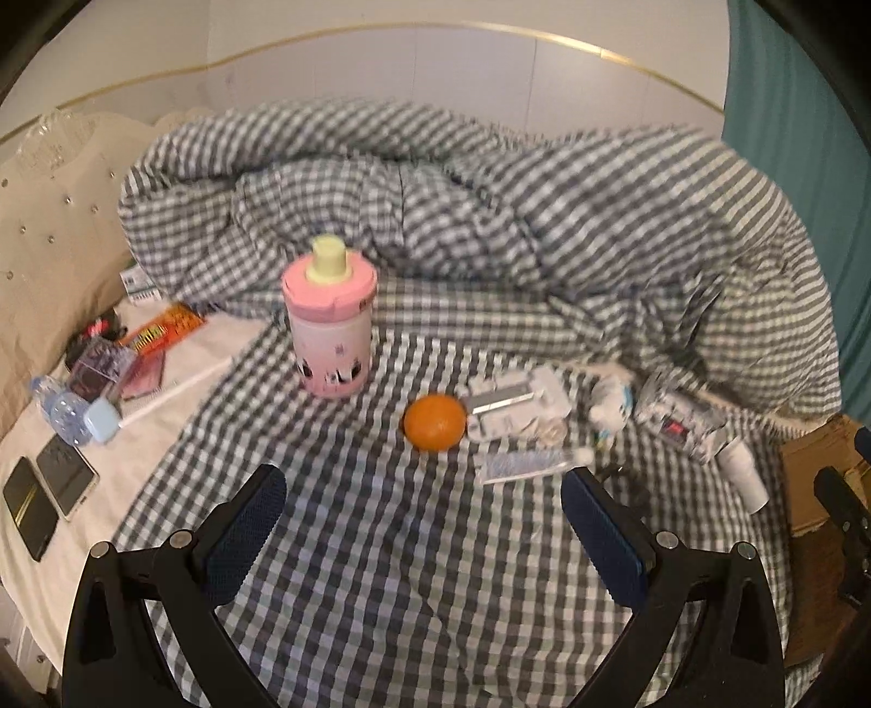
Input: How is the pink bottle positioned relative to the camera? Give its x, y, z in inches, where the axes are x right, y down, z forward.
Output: (-3.1, -2.8, 10.3)
